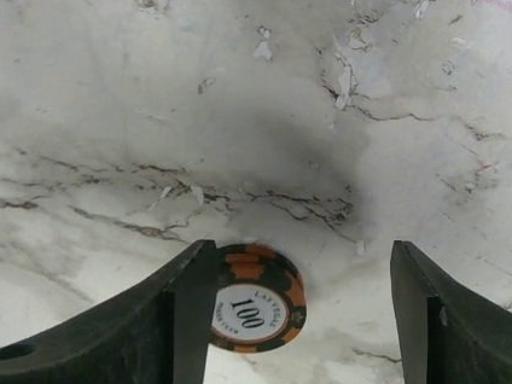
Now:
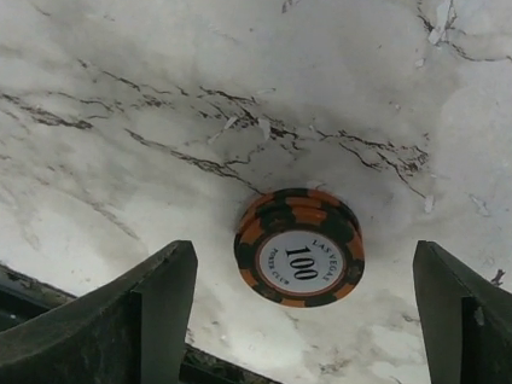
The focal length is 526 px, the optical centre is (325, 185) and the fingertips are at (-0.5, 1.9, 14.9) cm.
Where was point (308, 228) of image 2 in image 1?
[248, 282]
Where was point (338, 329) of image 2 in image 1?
[294, 367]
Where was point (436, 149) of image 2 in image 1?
[359, 199]
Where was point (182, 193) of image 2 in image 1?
[130, 258]
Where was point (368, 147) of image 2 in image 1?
[296, 203]
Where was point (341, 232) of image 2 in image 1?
[279, 282]
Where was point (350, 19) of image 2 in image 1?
[262, 94]
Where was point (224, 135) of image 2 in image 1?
[161, 204]
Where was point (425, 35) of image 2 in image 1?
[332, 102]
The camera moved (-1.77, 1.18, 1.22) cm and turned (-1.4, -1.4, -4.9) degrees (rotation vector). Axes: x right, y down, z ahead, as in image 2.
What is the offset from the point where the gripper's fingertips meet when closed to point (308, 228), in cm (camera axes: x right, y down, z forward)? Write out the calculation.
In image 1: (248, 282)
Lens distortion: small
Without the rotation = (248, 282) rotated by (1.4, 1.4, 4.9) degrees = (254, 262)
Shift in x = 254 - 308 = -54 px
Pixels from centre = 254 - 325 = -71 px
Depth = (focal length · move right - pixels from centre · move ahead) / shift = (526 · (-1.77) - (-71) · 1.22) / (-54) = (-931.02 - (-86.62)) / (-54) = -844.4 / (-54) = 15.6 cm
Right of the camera = (x - centre x) · depth / focal length = (308 - 325) · 15.6 / 526 = -0.5 cm
Down from the camera = (y - centre y) · depth / focal length = (228 - 185) · 15.6 / 526 = 1.3 cm
From the fingertips = (right, down, depth) - fingertips = (-0.5, 1.3, 15.6) - (-0.5, 1.9, 14.9) = (0.0, -0.6, 0.7) cm
Would closing now pinch that exact spot? maybe
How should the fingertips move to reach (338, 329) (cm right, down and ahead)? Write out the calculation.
In image 1: (294, 367)
Lens distortion: small
Without the rotation = (294, 367) rotated by (1.4, 1.4, 4.9) degrees = (292, 350)
Shift in x = 292 - 338 = -46 px
Pixels from centre = 292 - 325 = -33 px
Depth = (focal length · move right - pixels from centre · move ahead) / shift = (526 · (-1.77) - (-33) · 1.22) / (-46) = (-931.02 - (-40.26)) / (-46) = -890.76 / (-46) = 19.4 cm
Right of the camera = (x - centre x) · depth / focal length = (338 - 325) · 19.4 / 526 = 0.5 cm
Down from the camera = (y - centre y) · depth / focal length = (329 - 185) · 19.4 / 526 = 5.3 cm
From the fingertips = (right, down, depth) - fingertips = (0.5, 5.3, 19.4) - (-0.5, 1.9, 14.9) = (1.0, 3.4, 4.5) cm
Would closing now pinch that exact spot? no
